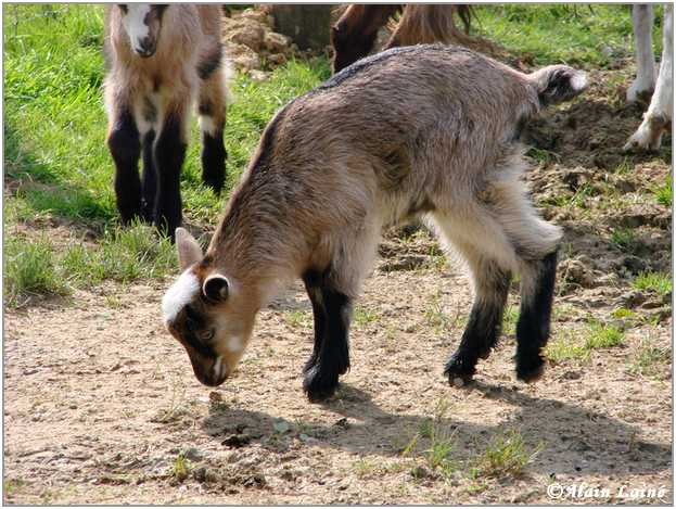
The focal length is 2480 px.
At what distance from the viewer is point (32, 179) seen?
19250 mm

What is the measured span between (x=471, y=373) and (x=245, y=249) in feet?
5.20

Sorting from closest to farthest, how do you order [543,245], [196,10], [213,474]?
[213,474]
[543,245]
[196,10]

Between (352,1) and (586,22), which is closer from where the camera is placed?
(352,1)

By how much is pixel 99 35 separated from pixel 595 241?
7.65 metres

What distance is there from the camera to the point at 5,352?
562 inches

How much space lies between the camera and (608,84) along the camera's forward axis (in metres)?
22.4

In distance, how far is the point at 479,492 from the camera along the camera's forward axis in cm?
1111

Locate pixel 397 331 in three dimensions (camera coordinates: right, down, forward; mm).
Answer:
(369, 477, 15336)

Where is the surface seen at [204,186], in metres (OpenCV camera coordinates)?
(-1.08, -0.55, 19.98)

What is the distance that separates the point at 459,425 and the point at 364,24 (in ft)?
29.8

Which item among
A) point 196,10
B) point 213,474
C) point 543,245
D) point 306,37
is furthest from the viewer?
point 306,37

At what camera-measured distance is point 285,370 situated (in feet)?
46.4

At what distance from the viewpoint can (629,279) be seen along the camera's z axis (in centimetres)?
1666

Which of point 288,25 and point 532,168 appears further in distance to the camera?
point 288,25

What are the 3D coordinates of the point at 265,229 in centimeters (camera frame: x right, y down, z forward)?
(-38, -13, 1295)

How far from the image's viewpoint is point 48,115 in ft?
68.9

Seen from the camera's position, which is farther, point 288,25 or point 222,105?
point 288,25

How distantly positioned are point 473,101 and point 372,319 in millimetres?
2823

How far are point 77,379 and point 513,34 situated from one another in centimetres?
1278

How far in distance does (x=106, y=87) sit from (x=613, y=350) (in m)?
5.64

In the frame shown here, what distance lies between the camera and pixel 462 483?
11.2 meters

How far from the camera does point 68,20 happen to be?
78.0 feet
